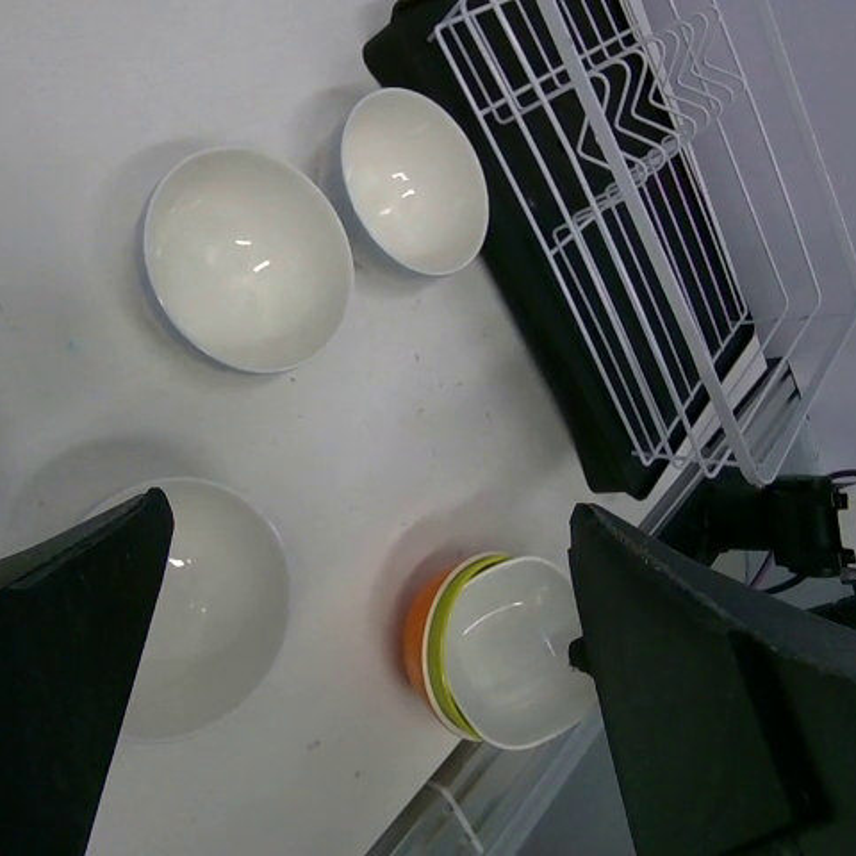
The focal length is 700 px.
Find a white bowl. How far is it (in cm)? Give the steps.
Pixel: (248, 266)
Edge pixels: (145, 261), (352, 261)
Apparent span = 352 − 145 = 207 px
True span ≈ 11.2 cm
Distance from the camera = focal length × true span / apparent span = 700 × 11.2 / 207 = 37.9 cm
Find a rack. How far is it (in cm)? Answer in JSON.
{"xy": [716, 152], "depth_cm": 81.0}
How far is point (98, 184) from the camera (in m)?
0.37
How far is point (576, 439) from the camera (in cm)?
59.2
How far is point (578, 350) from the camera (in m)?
0.54
